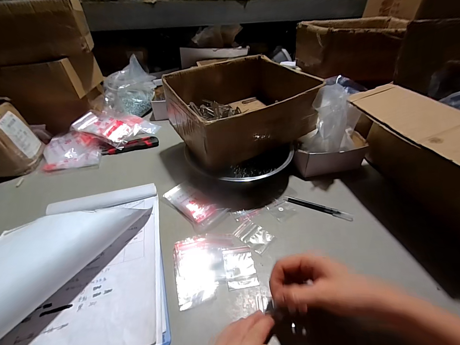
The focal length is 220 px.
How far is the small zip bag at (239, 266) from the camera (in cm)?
37.8
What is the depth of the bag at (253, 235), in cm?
42.2
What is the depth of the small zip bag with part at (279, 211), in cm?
47.1
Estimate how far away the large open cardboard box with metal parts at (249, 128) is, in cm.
55.1
